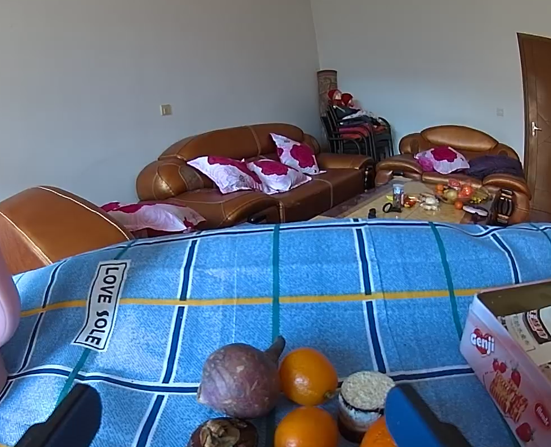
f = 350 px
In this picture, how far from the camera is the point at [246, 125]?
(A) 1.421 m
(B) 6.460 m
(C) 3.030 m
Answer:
C
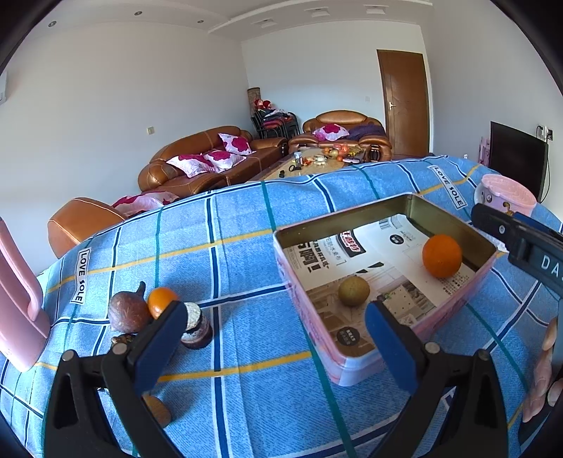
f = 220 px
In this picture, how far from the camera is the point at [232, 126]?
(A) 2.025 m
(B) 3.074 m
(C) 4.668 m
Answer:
B
